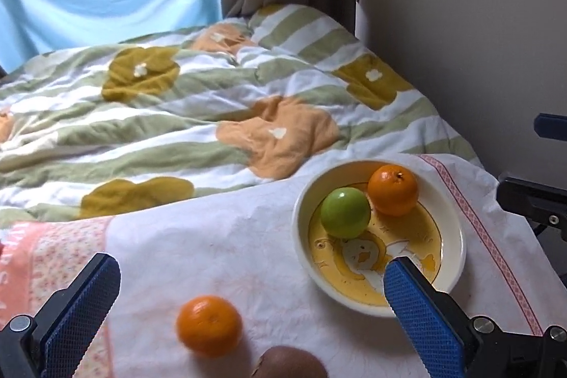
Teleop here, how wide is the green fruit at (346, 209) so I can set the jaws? 5.3 cm
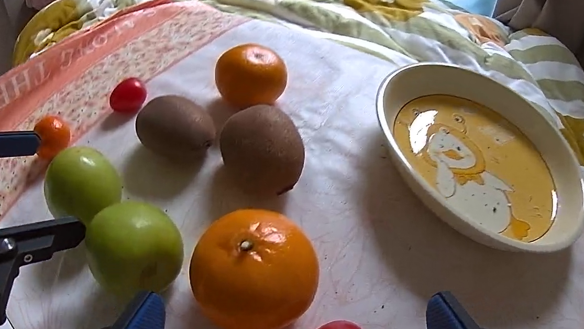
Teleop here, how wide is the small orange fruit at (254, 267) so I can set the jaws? 5.7 cm
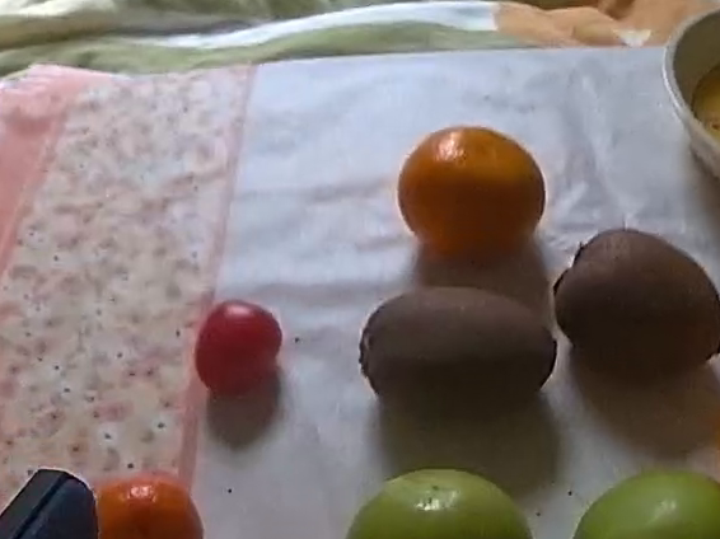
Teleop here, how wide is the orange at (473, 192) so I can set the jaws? 5.6 cm
